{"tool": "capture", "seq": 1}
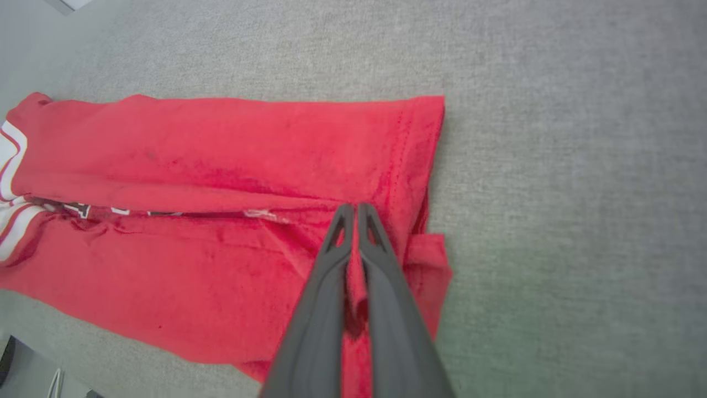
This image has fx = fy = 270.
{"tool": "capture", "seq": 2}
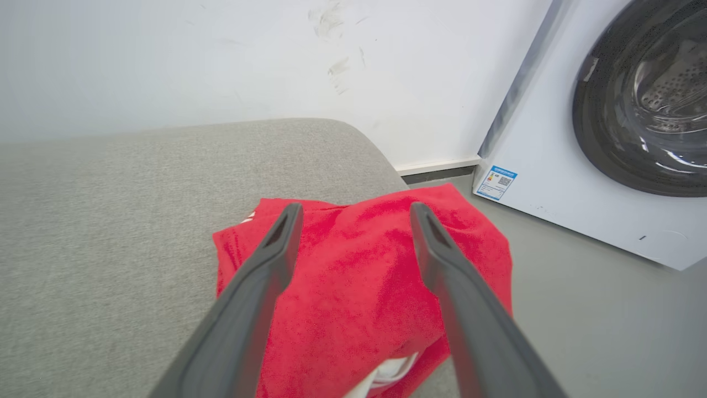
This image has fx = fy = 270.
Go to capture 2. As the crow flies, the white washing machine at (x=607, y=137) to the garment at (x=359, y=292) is 73.9 centimetres.
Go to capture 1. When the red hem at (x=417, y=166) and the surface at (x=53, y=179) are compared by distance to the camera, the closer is the red hem at (x=417, y=166).
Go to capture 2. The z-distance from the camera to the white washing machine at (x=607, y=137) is 59.0 centimetres.
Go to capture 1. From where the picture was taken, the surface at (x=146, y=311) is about 15.1 centimetres away.
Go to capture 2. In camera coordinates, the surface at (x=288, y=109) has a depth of 58.0 centimetres.
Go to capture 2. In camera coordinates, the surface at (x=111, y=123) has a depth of 48.0 centimetres.
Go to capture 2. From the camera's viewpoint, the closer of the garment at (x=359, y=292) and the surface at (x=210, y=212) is the garment at (x=359, y=292).
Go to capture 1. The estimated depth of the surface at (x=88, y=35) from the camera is 31.3 centimetres.
